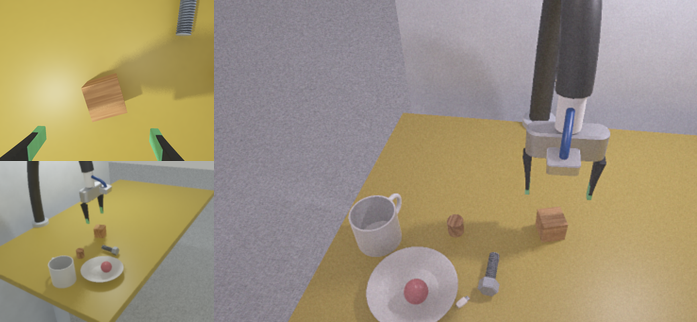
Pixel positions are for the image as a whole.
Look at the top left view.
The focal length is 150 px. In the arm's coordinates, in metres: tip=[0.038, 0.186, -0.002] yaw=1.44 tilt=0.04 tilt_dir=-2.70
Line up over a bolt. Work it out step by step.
Bolt: at (185, 17)
Going straight down, the gripper lands at: (100, 118)
Offset right in the picture ≈ 0.105 m
Offset up in the picture ≈ 0.127 m
Picture right, in the arm's axes = (cos(yaw), sin(yaw)) = (cos(1.44), sin(1.44)) = (0.130, 0.991)
Picture up, in the arm's axes = (-sin(yaw), cos(yaw)) = (-0.991, 0.130)
Move = offset right × picture right + offset up × picture up = 0.105 × (0.130, 0.991) + 0.127 × (-0.991, 0.130) = (-0.112, 0.121) m
Target = tip + move = (0.038, 0.186) + (-0.112, 0.121) = (-0.074, 0.307) m
Length of the move = √((-0.112)² + 0.121²) = 0.165 m
Already lined up (within 0.02 m)? 0.165 ≥ 0.02, so no
